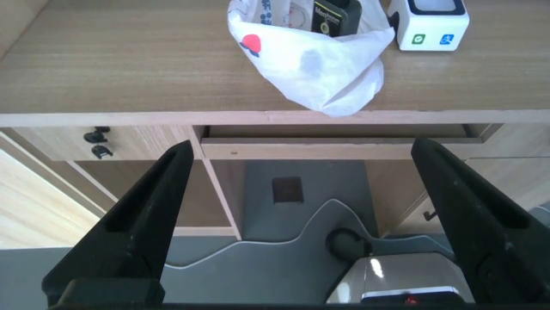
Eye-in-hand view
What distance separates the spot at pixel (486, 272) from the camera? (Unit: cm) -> 8.4
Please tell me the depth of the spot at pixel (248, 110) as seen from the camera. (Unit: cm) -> 40.4
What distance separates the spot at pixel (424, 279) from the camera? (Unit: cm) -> 73.1
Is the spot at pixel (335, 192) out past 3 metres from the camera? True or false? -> False.
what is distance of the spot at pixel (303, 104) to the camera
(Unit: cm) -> 36.4
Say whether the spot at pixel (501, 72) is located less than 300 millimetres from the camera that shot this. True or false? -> False.
